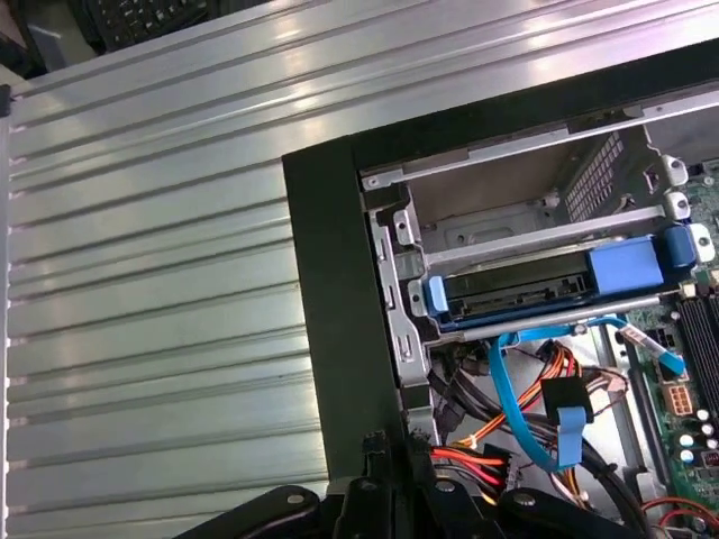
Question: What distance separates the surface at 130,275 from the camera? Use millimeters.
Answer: 434mm

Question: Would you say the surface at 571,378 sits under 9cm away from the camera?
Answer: No

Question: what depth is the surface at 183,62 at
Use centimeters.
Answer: 45.8cm

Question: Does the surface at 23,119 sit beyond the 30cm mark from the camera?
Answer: Yes

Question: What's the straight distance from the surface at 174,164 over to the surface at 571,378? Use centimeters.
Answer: 41.3cm

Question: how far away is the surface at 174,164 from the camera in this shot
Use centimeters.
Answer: 44.0cm

